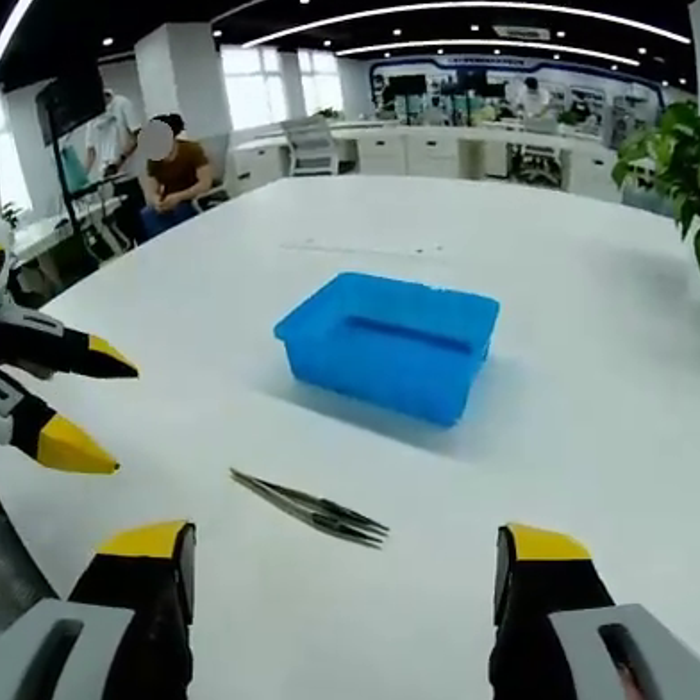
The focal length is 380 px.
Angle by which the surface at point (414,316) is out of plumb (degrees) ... 11
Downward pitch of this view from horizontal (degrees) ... 37
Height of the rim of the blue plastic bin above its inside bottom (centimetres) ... 5
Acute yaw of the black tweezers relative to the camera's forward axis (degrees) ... 57
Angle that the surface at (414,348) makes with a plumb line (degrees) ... 87
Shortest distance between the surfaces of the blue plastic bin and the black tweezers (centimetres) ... 9
